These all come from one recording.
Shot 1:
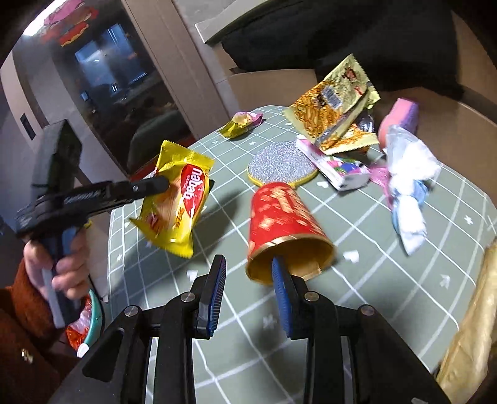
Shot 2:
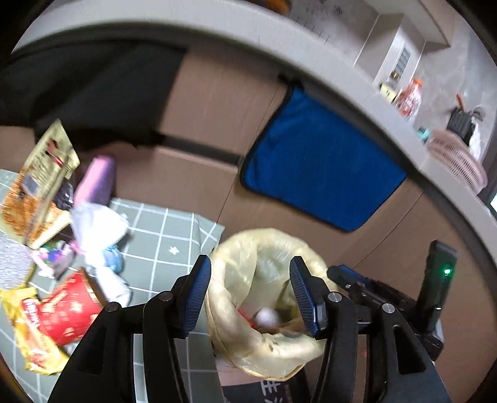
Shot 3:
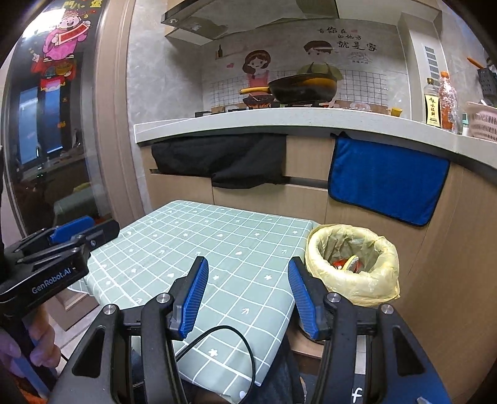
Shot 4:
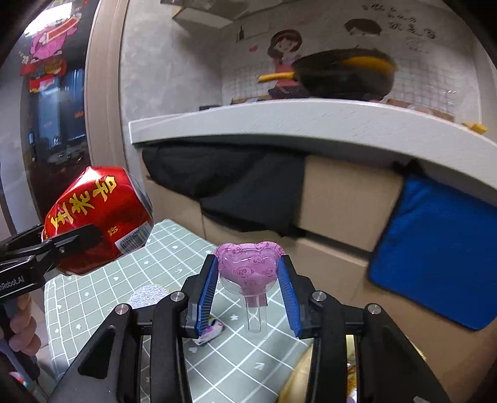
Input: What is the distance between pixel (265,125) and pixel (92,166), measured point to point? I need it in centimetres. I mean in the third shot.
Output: 105.7
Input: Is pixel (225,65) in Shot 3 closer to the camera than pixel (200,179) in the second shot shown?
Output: no
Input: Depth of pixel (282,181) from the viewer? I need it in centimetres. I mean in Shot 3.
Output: 60.4
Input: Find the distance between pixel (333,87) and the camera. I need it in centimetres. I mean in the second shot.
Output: 20.8
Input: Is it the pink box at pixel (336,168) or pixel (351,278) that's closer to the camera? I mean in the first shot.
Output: pixel (351,278)
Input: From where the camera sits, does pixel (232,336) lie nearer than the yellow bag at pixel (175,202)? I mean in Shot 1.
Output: yes
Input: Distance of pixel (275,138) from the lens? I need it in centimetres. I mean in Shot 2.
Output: 26.5
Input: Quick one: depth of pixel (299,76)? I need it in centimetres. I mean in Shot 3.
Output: 55.7
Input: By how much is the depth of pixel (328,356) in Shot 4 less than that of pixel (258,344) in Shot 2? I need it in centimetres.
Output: 13.9
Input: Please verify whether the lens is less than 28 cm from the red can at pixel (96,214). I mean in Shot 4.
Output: yes
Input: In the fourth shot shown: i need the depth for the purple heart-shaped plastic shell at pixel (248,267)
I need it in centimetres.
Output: 12.1
